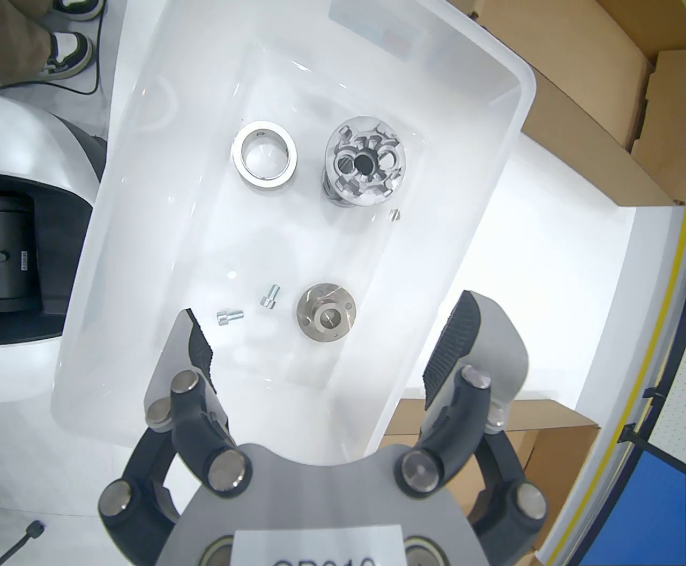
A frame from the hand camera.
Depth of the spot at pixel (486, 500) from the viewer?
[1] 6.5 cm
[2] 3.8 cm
1
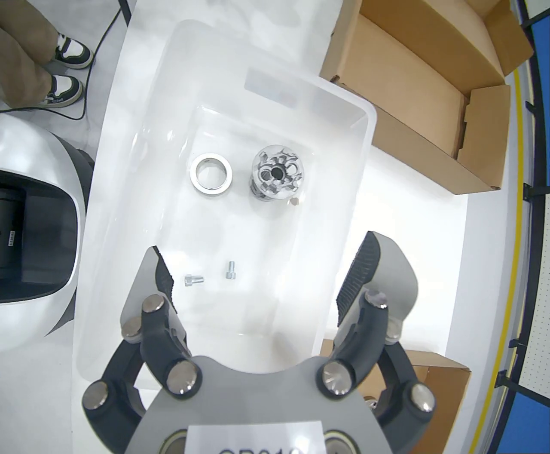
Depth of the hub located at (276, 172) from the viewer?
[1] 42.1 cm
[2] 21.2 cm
2
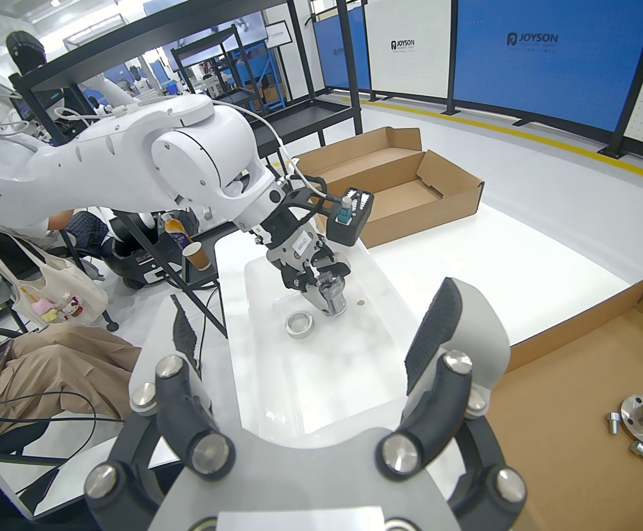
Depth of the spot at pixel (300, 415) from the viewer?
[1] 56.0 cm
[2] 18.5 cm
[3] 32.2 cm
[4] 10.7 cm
3
